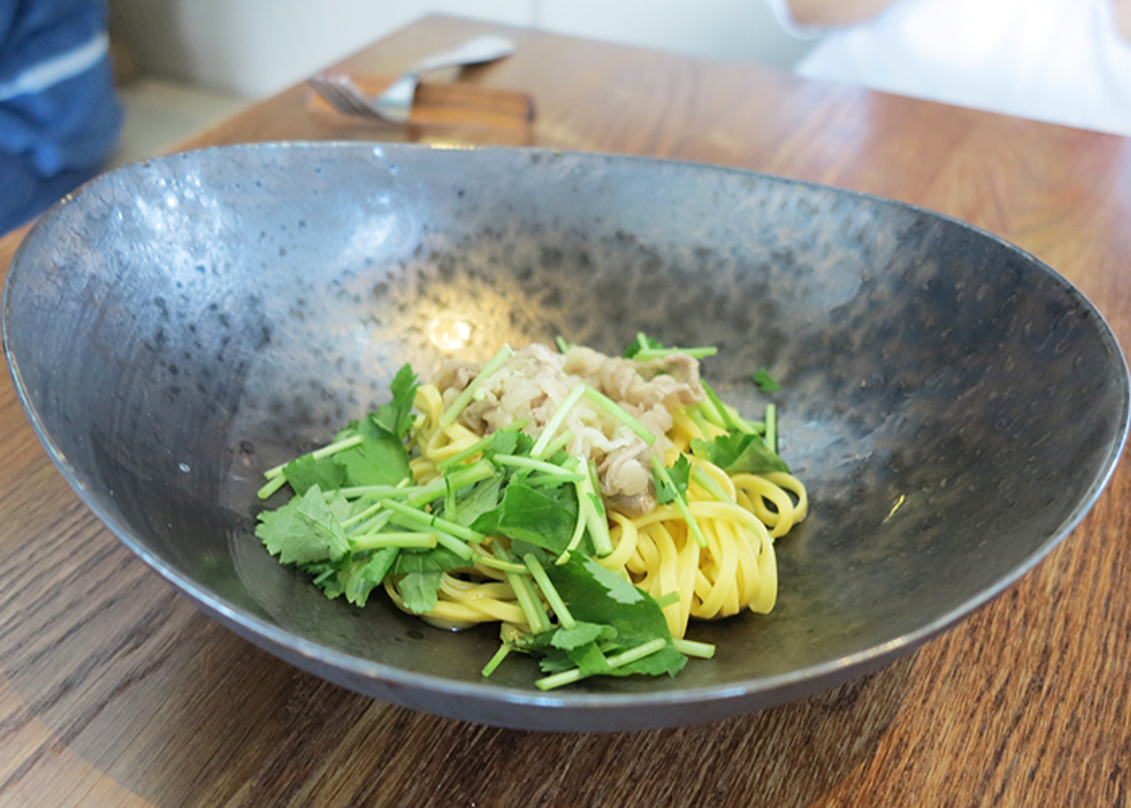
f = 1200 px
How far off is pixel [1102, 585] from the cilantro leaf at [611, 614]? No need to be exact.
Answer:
The direct distance between the cilantro leaf at [611, 614] and pixel [1102, 585] works out to 0.13 m.
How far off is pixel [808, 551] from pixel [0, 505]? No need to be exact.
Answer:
The direct distance between pixel [0, 505] and pixel [808, 551] works out to 0.19 m.
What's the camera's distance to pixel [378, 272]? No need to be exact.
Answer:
The camera sees pixel [378, 272] at a depth of 0.33 m.
